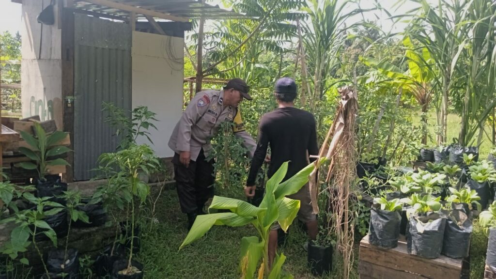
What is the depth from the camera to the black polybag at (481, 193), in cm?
462.1
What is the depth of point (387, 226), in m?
3.426
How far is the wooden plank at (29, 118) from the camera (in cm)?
507.4
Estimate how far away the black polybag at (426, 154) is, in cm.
629.3
